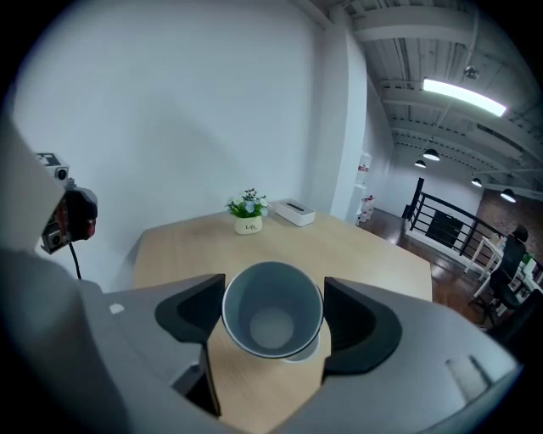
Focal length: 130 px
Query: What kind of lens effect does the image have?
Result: Fisheye distortion with dark corners
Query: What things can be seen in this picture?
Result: A grey-green cup in a gripper, a wooden table, a small potted plant, a white box, a black railing, ceiling lights and a person seated in the background.
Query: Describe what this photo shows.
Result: A wide-angle view from a gripper shows its dark fingers around a cup above a light wooden table, with an open indoor space behind it.
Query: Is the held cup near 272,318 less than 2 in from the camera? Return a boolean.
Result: false
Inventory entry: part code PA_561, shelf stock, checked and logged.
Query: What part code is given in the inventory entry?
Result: PA_561
